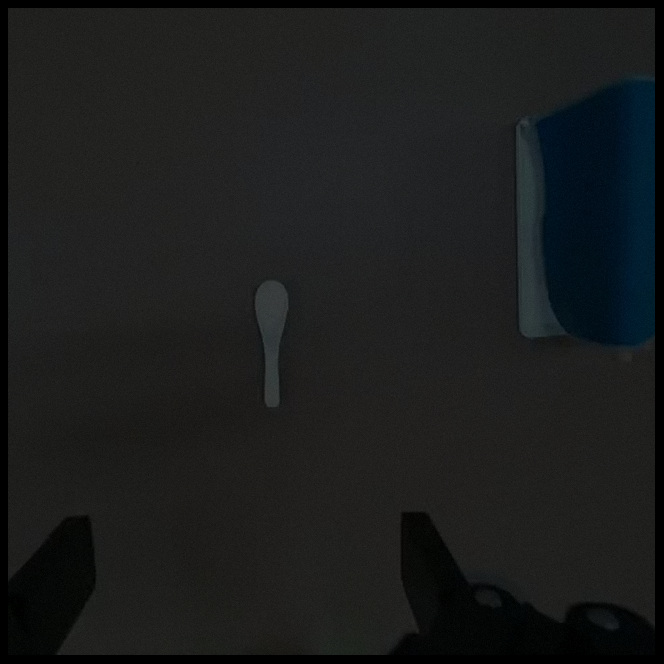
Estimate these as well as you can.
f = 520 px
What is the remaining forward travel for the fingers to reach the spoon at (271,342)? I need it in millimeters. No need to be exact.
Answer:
428mm
